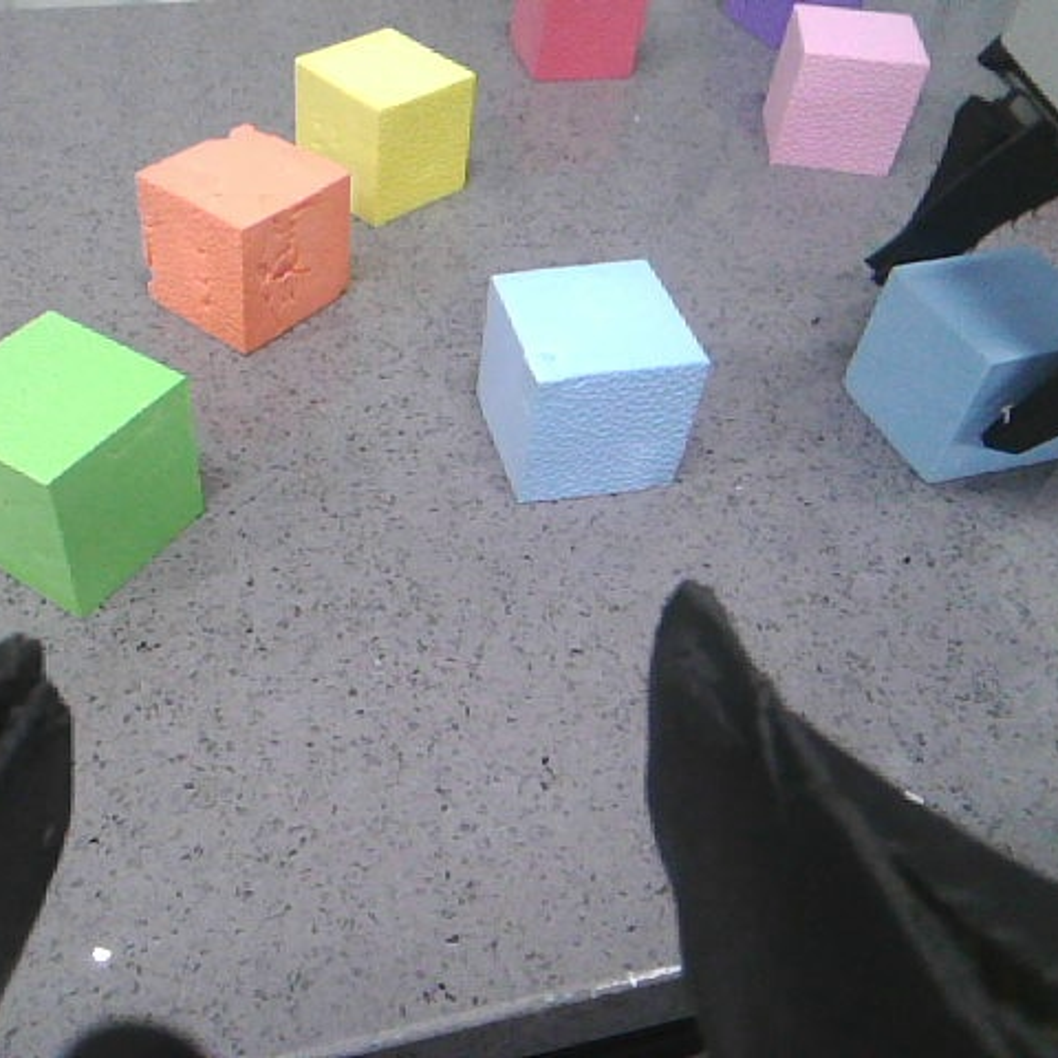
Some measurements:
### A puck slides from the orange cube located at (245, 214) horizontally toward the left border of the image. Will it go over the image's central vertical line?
no

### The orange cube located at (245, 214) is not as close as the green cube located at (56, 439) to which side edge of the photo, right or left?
left

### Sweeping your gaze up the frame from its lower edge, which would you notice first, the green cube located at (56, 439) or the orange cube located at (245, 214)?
the green cube

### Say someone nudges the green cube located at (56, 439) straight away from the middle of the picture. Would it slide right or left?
left

